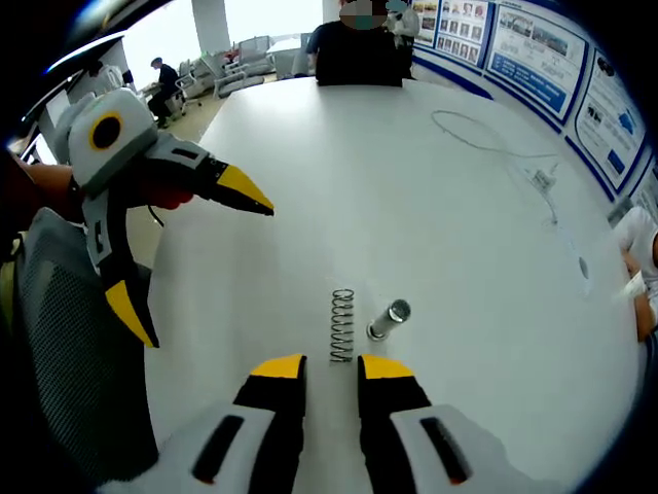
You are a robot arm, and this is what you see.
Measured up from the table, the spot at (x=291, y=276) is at zero inches.
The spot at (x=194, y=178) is three inches above the table.
